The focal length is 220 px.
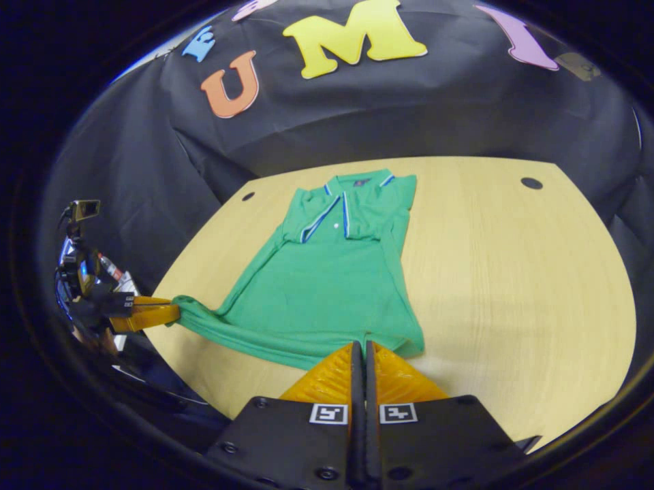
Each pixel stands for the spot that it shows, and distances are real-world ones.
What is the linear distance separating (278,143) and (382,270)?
0.623 m

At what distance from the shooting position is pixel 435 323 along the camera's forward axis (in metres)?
0.217

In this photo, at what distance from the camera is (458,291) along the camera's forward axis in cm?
23.2

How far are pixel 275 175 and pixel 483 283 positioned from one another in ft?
2.533

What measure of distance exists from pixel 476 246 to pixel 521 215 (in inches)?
5.15

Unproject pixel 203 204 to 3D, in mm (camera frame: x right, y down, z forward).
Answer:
(-585, -213, 885)

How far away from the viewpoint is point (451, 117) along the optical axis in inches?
15.22

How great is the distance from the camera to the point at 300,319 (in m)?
0.292

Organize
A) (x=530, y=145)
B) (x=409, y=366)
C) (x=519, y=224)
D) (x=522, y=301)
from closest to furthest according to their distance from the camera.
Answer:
(x=409, y=366), (x=522, y=301), (x=519, y=224), (x=530, y=145)

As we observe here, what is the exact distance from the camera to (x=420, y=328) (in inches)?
8.64

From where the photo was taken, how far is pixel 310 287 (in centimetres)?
32.8

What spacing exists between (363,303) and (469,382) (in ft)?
0.584

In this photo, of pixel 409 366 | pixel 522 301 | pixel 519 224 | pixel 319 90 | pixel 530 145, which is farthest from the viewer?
pixel 319 90

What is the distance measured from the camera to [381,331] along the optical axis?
237 millimetres

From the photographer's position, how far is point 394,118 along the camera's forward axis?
1.509 feet

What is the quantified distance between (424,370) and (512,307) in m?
0.140

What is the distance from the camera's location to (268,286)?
360 millimetres

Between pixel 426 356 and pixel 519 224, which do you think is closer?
pixel 426 356

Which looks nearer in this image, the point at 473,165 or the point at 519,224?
the point at 519,224

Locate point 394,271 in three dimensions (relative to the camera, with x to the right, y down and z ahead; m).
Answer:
(0.093, 0.043, 0.291)

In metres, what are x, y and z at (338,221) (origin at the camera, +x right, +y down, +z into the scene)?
(0.021, -0.051, 0.417)

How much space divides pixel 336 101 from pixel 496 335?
2.203ft

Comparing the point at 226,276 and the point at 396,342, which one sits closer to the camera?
the point at 396,342
